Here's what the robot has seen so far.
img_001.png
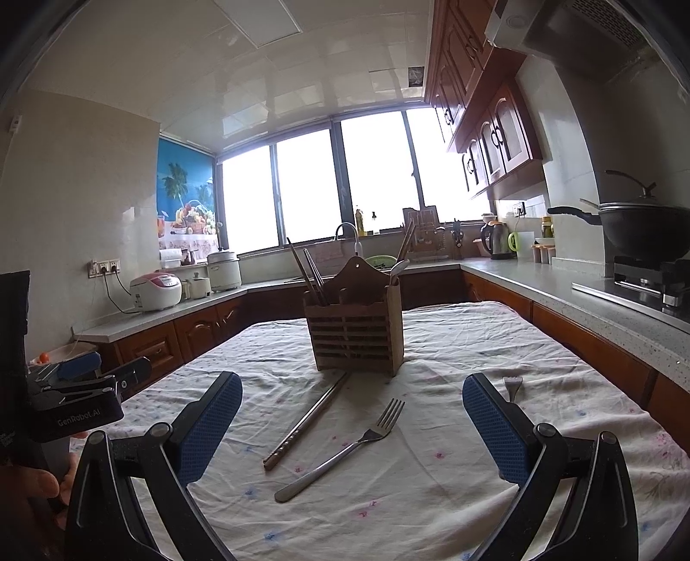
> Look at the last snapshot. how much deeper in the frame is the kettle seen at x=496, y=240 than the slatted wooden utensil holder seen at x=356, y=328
104.6 cm
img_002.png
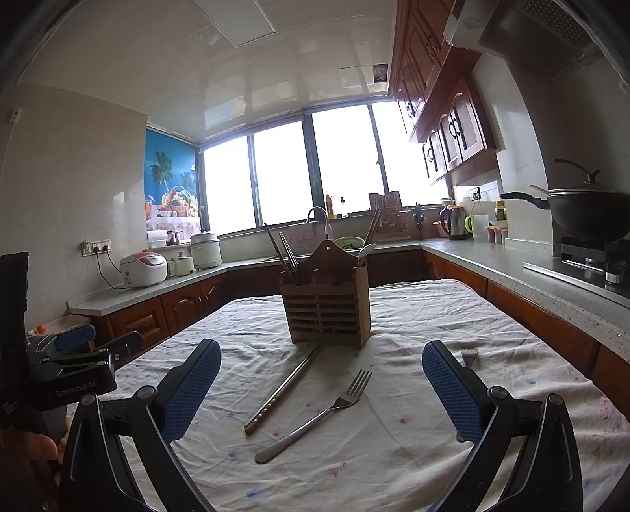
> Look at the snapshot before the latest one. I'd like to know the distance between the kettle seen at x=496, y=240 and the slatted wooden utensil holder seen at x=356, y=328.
143.6 cm
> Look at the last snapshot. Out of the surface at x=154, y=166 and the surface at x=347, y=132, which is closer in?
the surface at x=154, y=166
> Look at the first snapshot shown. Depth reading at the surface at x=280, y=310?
175.7 cm
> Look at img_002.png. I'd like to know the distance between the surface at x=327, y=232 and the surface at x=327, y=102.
142.1 cm
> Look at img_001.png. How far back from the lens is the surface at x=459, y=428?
24.0 cm
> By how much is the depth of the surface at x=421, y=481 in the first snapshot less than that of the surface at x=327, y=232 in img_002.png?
182.7 cm
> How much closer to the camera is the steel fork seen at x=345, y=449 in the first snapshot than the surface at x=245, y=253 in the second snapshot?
213.1 cm
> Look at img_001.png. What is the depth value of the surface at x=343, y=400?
34.0 cm
